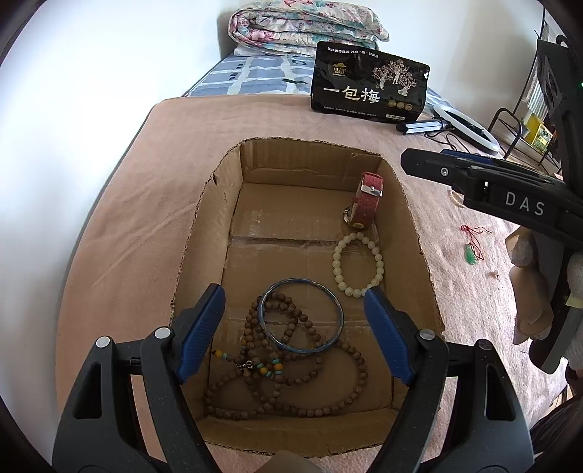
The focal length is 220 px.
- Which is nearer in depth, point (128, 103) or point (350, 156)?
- point (350, 156)
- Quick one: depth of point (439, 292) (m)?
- approximately 0.201 m
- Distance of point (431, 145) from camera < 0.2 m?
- no
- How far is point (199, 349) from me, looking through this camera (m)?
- approximately 0.073 m
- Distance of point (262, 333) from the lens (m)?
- approximately 0.164 m
